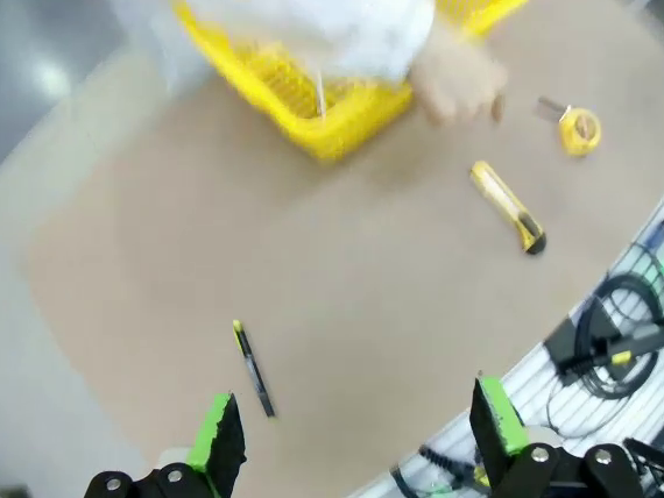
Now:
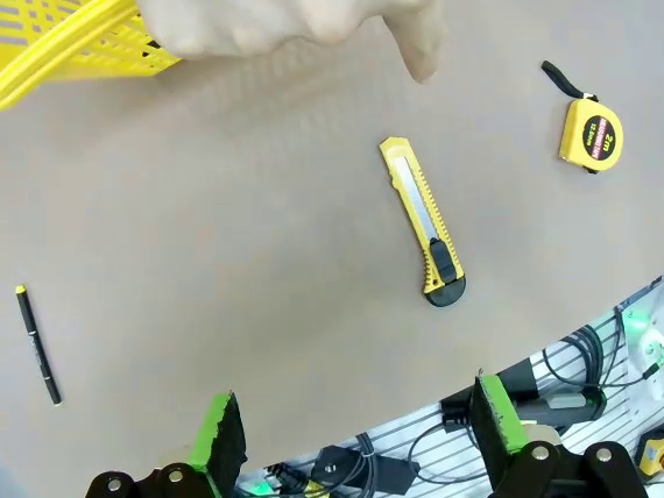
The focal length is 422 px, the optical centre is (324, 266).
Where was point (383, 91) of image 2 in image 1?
[462, 139]
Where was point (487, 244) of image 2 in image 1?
[549, 211]
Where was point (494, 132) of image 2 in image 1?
[528, 145]
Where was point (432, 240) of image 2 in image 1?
[519, 214]
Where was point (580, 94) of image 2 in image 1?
[565, 108]
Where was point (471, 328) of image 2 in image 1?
[559, 266]
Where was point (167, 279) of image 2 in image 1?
[363, 284]
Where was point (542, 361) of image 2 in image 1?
[615, 310]
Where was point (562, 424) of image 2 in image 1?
[649, 349]
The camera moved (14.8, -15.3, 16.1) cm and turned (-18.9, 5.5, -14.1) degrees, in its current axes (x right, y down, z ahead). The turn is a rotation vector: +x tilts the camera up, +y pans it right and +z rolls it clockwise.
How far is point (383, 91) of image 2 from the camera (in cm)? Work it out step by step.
In image 1: (462, 139)
Lens distortion: too large to triangulate
Depth by eye ≈ 30.7 cm
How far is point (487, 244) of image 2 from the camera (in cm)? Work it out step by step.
In image 1: (549, 211)
Lens distortion: too large to triangulate
Depth by eye ≈ 34.0 cm
